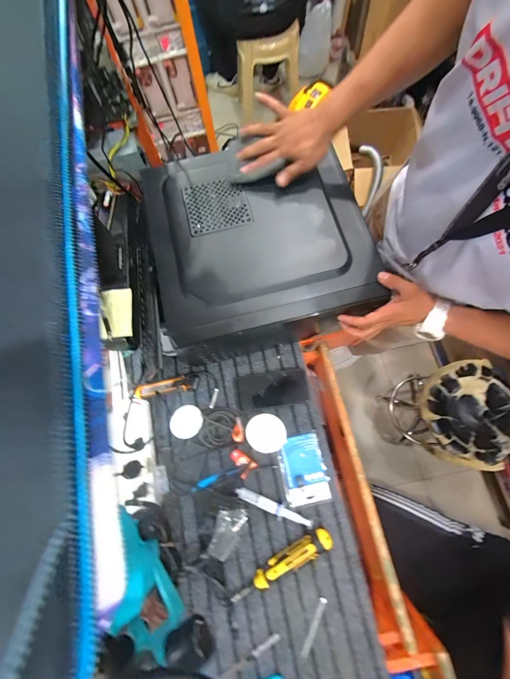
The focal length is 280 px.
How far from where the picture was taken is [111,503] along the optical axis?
0.15 meters

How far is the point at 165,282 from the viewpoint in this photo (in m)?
0.51

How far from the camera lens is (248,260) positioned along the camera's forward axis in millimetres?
514

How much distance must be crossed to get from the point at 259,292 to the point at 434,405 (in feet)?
2.54

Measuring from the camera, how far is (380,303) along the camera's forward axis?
543mm

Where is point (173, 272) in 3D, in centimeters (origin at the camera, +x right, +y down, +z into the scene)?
(-15.1, -12.4, 51.1)

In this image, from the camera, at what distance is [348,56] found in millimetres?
1452

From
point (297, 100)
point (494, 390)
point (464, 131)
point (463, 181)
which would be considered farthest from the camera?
point (297, 100)

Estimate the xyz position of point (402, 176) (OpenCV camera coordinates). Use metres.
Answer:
(0.331, -0.367, 0.621)

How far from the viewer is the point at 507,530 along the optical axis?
46.34 inches

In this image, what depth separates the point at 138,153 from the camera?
0.66 meters

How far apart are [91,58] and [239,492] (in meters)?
0.89

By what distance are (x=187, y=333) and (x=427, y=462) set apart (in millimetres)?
1371

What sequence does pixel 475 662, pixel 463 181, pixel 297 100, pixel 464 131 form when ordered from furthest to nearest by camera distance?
1. pixel 297 100
2. pixel 475 662
3. pixel 463 181
4. pixel 464 131

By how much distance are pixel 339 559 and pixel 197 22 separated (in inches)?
99.48

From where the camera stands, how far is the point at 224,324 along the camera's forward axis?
1.580ft

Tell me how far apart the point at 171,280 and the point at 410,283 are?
0.42 meters

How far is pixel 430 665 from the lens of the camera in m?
0.51

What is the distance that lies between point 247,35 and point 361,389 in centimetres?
193.4

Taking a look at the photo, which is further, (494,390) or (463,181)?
(494,390)

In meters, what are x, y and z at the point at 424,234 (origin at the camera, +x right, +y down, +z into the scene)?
(0.265, -0.165, 0.431)

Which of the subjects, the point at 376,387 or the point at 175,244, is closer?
the point at 175,244
